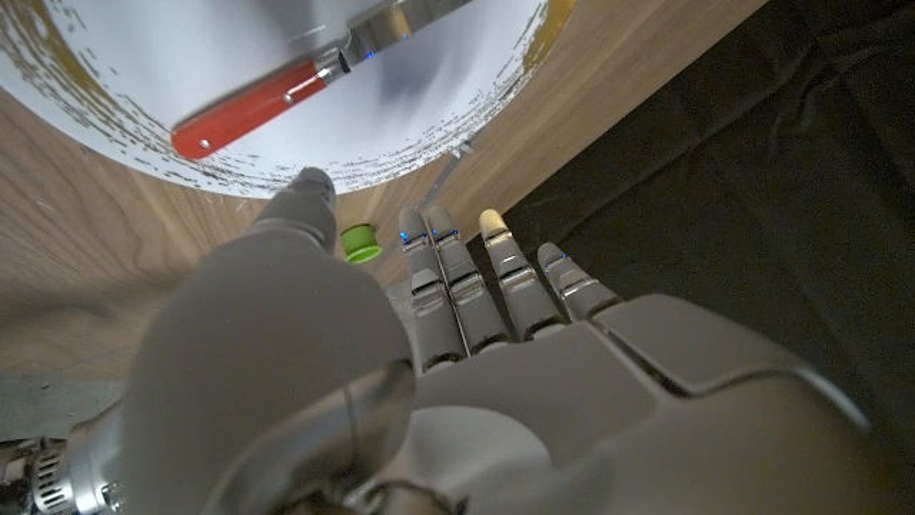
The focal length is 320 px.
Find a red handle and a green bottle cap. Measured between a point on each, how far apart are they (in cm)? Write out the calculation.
Red handle: pixel (256, 116), depth ≈ 17.2 cm
Green bottle cap: pixel (358, 245), depth ≈ 40.4 cm
Offset in the image plane ≈ 5.1 cm
Depth offset = 40.4 - 17.2 = 23.2 cm
Straight-line distance = sqrt(offset in the image plane^2 + depth offset^2) = sqrt(5.1^2 + 23.2^2) = 23.8 cm
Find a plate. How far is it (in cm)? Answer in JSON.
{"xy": [428, 106], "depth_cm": 23.7}
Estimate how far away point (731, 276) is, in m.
0.388
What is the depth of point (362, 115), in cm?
21.7
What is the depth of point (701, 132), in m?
0.374
